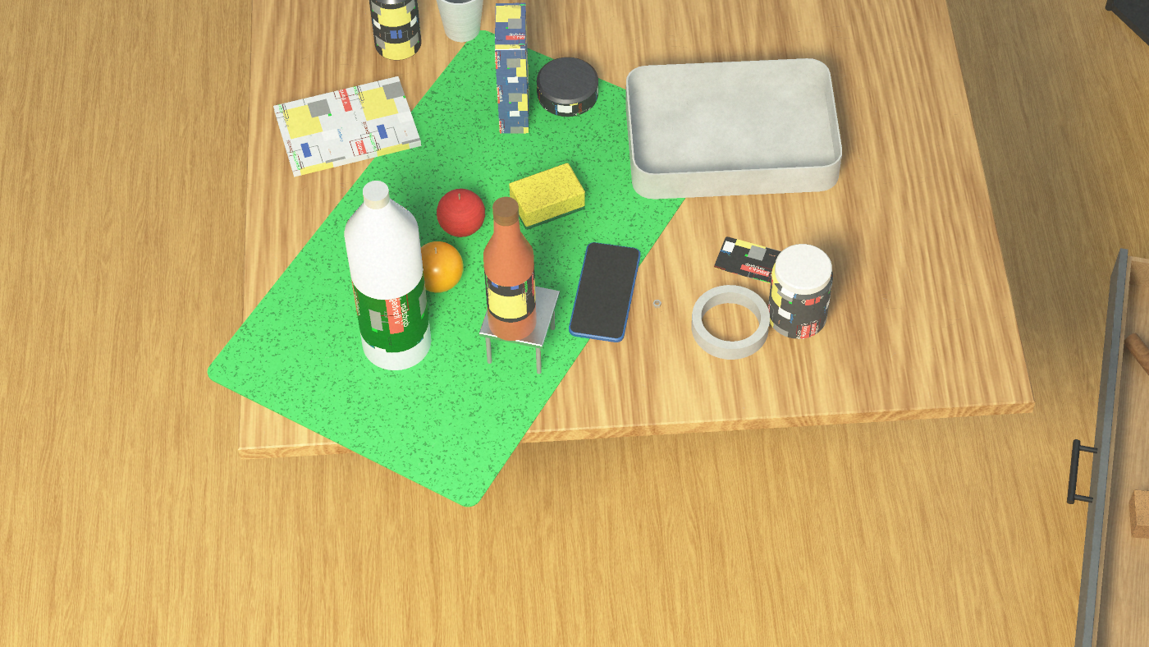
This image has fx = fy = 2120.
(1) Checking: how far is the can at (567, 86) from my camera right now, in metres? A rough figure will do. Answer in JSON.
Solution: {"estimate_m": 2.9}
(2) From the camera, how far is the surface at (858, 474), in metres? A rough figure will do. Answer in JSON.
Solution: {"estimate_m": 3.4}
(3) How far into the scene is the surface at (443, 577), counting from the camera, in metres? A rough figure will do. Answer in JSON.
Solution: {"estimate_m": 3.3}
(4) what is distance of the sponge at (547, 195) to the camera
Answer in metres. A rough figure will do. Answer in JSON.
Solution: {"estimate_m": 2.8}
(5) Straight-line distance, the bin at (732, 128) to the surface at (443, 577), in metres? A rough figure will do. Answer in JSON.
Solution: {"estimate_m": 0.9}
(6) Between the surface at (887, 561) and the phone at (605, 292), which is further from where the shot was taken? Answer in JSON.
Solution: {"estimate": "surface at (887, 561)"}
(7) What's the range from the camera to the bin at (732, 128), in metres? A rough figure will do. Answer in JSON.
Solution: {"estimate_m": 2.9}
